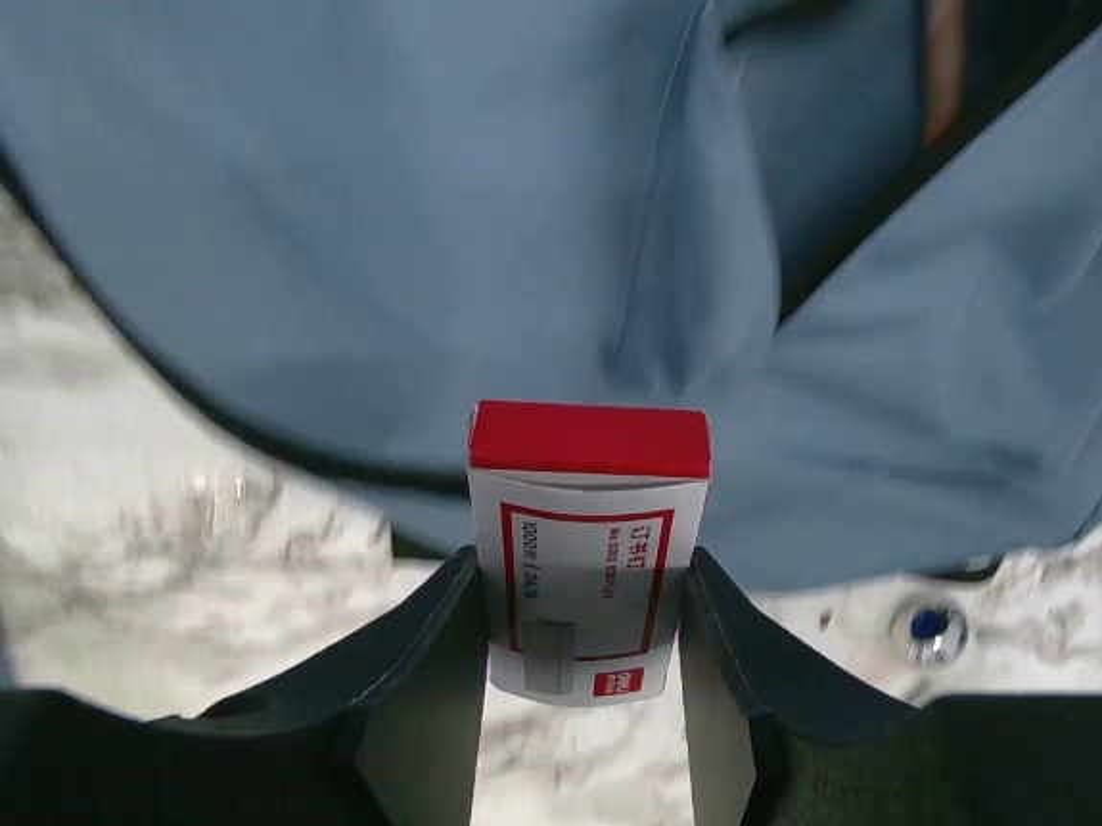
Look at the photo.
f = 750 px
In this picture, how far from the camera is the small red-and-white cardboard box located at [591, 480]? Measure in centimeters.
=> 10.9 centimeters
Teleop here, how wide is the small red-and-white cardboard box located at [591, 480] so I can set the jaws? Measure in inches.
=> 1.4 inches
